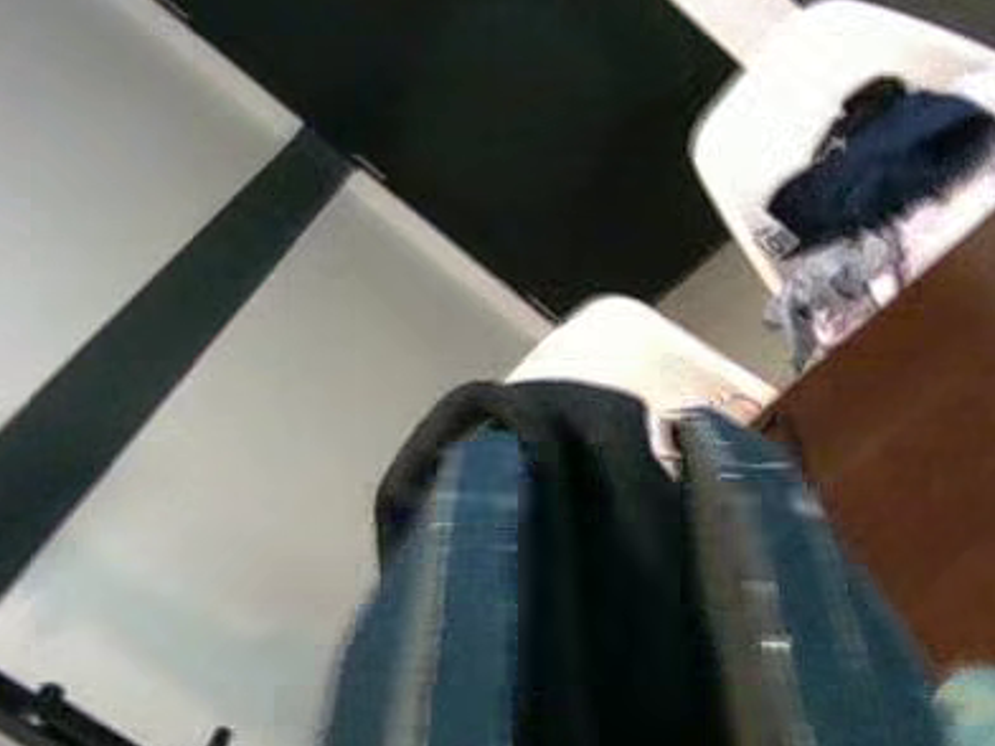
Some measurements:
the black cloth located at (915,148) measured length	20.0 cm
